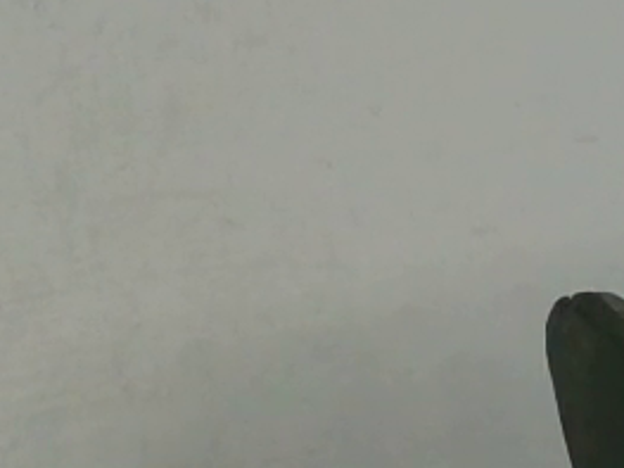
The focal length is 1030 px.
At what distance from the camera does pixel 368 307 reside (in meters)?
0.260

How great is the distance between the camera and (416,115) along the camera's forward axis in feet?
0.960

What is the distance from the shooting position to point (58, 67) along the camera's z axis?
291 millimetres

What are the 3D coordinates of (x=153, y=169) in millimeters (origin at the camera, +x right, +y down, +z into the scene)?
(-43, -17, 276)

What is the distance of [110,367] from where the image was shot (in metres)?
0.246

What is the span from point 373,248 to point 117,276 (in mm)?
66

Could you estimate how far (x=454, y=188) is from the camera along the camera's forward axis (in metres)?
0.281

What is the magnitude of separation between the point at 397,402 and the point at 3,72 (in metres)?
0.144

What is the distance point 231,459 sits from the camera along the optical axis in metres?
0.237

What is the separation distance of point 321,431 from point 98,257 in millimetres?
71

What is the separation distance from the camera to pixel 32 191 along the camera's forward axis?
0.269 metres

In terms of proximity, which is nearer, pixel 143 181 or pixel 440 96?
pixel 143 181

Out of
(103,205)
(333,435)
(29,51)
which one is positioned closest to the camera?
(333,435)

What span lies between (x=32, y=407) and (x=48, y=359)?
1.2 centimetres

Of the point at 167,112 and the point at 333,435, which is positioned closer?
the point at 333,435

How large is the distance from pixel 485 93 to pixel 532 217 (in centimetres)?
4.3

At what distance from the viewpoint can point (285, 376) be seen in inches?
9.79

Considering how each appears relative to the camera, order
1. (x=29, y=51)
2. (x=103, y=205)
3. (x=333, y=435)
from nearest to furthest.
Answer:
1. (x=333, y=435)
2. (x=103, y=205)
3. (x=29, y=51)

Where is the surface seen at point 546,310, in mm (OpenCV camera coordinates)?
(59, 19, 264)

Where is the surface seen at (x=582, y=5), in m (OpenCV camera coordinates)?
(0.084, -0.071, 0.320)

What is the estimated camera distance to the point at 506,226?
0.275 meters

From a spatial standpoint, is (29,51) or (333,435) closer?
(333,435)

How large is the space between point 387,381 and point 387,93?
3.48 inches
